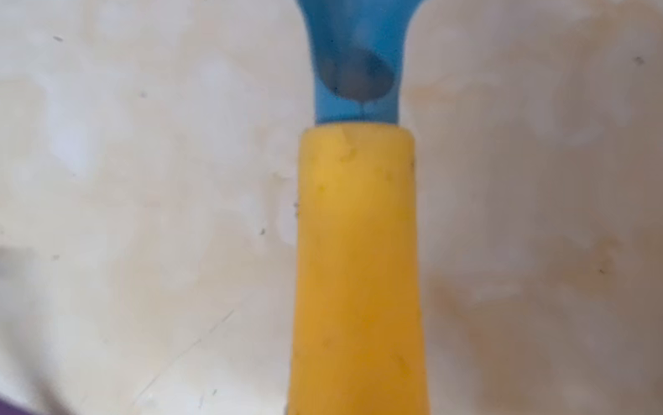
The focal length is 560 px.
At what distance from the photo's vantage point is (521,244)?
0.142 metres

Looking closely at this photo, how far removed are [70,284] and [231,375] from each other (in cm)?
4.9

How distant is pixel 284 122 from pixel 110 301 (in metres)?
0.064

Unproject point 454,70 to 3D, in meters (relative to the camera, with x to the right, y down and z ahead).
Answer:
(0.032, -0.033, 0.147)

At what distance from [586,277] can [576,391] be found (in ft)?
0.088

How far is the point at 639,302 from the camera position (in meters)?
0.137

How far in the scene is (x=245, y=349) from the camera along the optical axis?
14.7cm

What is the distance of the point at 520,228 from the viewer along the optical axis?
0.466ft

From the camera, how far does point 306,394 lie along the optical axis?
0.254 ft

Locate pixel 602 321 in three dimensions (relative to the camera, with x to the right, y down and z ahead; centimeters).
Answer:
(6.8, 2.7, 13.8)

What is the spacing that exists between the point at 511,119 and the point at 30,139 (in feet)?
0.419

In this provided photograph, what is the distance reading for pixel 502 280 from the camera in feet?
0.464

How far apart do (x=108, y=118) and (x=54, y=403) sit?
0.238 ft

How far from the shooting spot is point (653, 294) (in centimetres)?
13.7

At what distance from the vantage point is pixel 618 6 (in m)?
0.144

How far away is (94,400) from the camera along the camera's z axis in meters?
0.149

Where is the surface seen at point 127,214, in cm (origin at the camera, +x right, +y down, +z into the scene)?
(-5.4, 0.2, 15.2)
